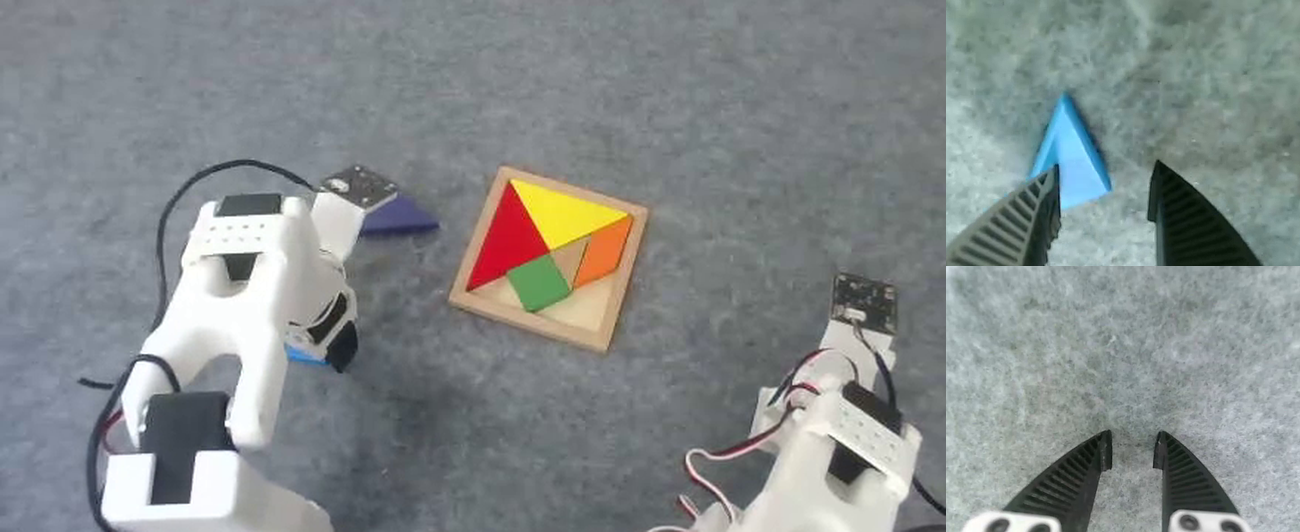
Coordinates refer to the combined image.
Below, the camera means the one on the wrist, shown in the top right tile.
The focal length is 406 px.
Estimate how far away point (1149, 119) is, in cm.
11.9
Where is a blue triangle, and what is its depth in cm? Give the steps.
Pixel: (1070, 155)
Opposite edges: (1029, 172), (1093, 139)
Size in pixels = √((1093 − 1029)² + (172 − 139)²) = 72 px
True size ≈ 2.1 cm
Distance = focal length × true size / size in pixels = 406 × 2.1 / 72 = 11.8 cm
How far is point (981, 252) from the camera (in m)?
0.09
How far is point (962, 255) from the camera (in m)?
0.09
